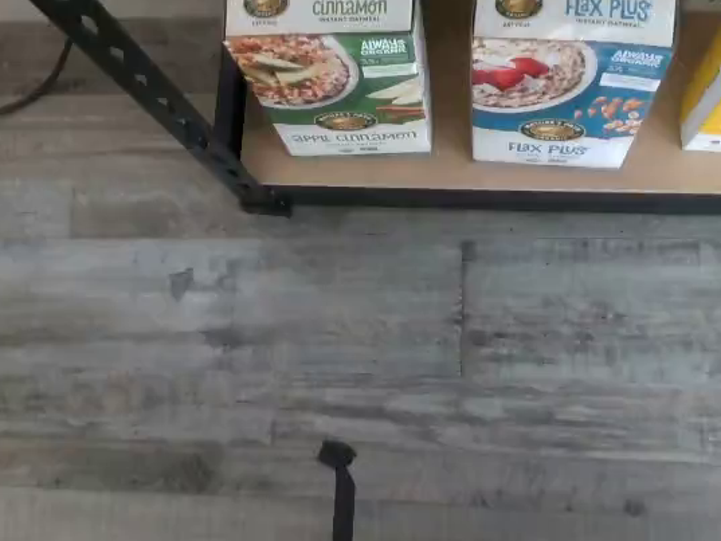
### How much farther from the camera is point (688, 250) than point (596, 117)? Give it in centimeters.
approximately 14.9 cm

### How much farther from the camera is point (67, 67) than the bottom shelf seen at (493, 179)? Give it in centimeters.
approximately 17.6 cm

### How much farther from the camera is point (69, 360) than point (630, 101)? Give it in centimeters.
approximately 25.8 cm

### How much farther from the camera is point (167, 157) than the green carton seen at (326, 57)? Give it in centimeters.
approximately 29.4 cm

### What's the range from the camera to point (58, 89)? Give it in centimeters.
approximately 87.5 cm

